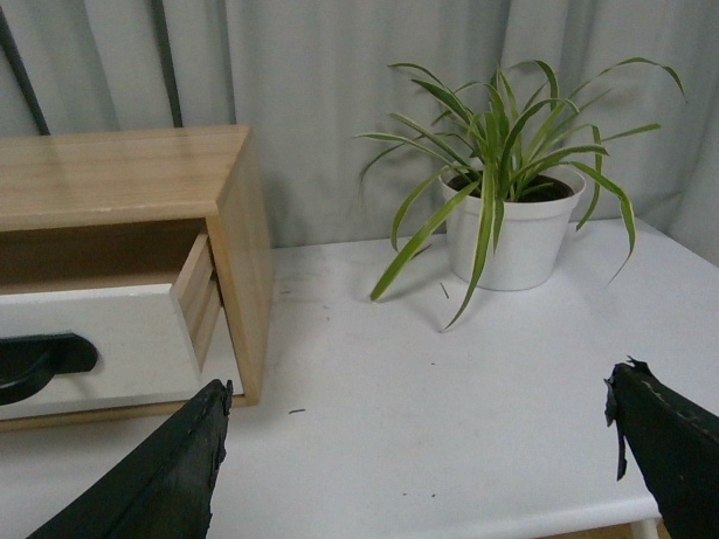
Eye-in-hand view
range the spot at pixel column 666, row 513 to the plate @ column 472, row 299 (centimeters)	Plate not found.
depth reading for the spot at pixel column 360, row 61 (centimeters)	60
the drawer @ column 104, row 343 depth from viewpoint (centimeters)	28
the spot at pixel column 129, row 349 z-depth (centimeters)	28
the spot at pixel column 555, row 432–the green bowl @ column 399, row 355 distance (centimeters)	No green bowl visible.
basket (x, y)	Not found.
